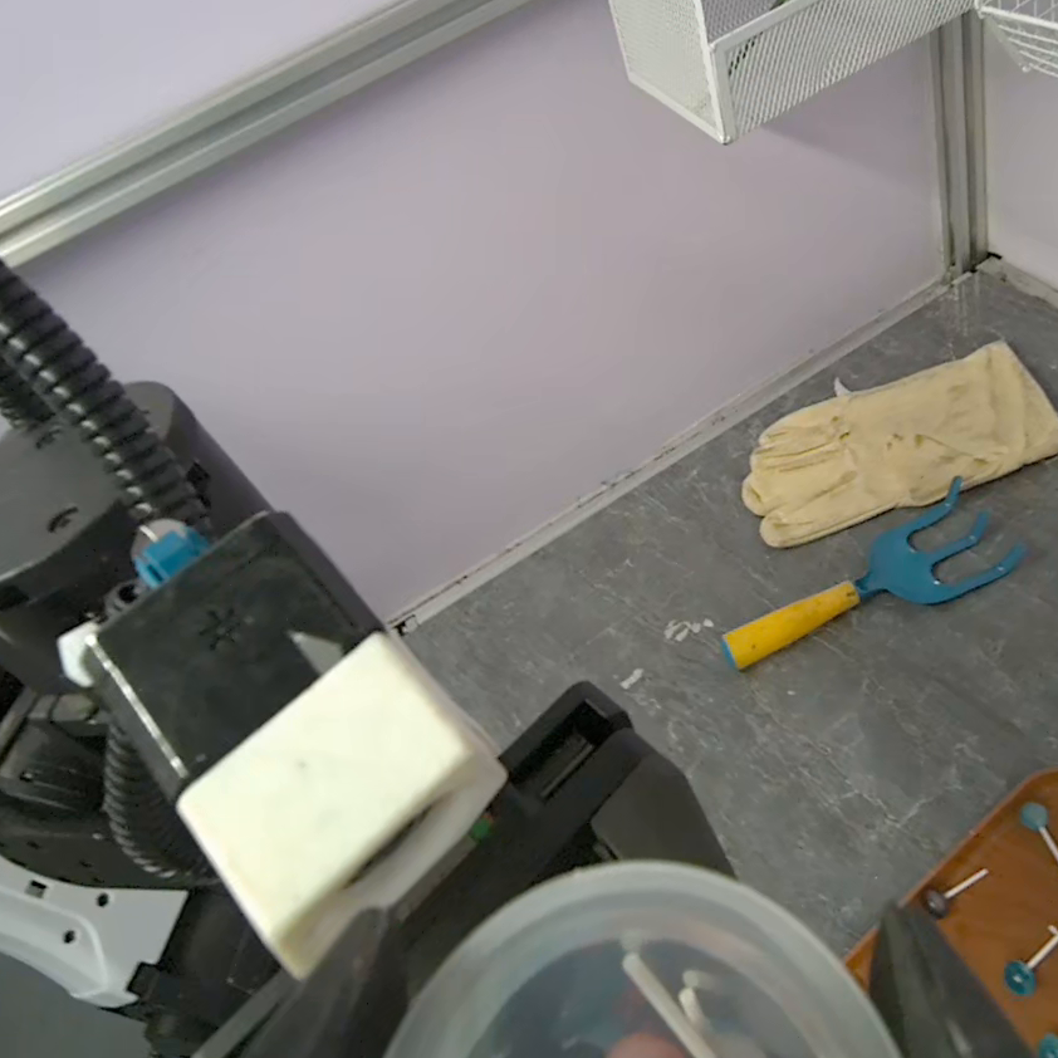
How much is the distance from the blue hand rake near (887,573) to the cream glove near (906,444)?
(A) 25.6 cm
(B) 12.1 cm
(B) 12.1 cm
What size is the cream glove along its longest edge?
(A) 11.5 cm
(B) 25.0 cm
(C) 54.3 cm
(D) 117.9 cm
(B) 25.0 cm
